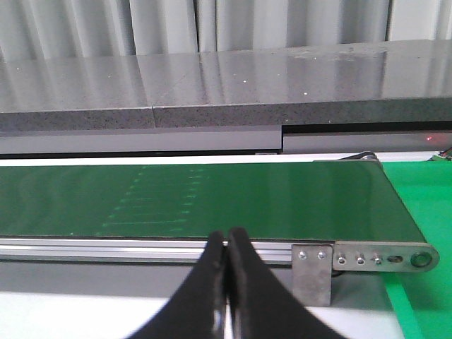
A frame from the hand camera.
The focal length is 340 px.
Q: Within 2 inches, is the end effector aimed at the metal bracket?
[A] No [B] Yes
A: A
Q: if the hand moves 2.7 inches straight ahead, does it still fall short of the metal bracket
[A] No [B] Yes
A: B
